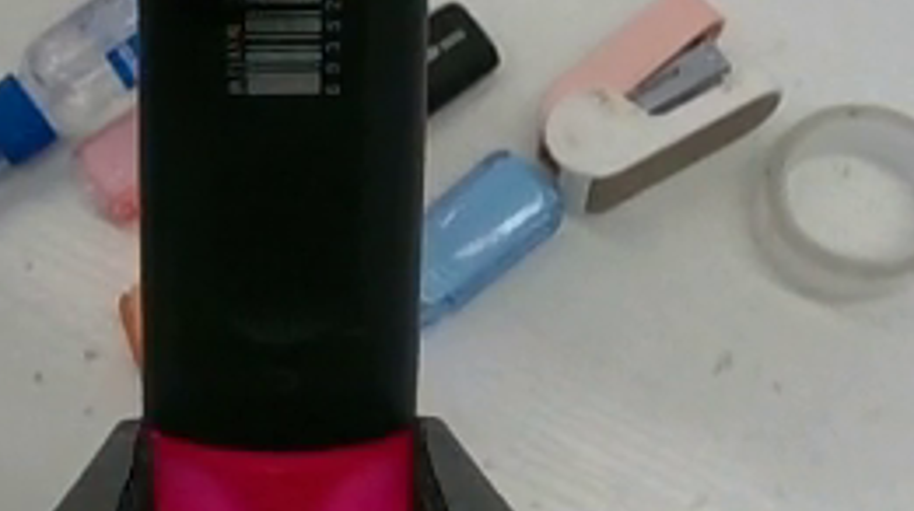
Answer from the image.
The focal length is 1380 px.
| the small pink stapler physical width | 1.5 inches. |
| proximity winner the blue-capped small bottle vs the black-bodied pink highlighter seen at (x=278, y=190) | The black-bodied pink highlighter. |
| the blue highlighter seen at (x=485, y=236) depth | 14.4 inches. |
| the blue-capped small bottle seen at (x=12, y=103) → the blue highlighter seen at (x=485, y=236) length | 5.3 inches. |
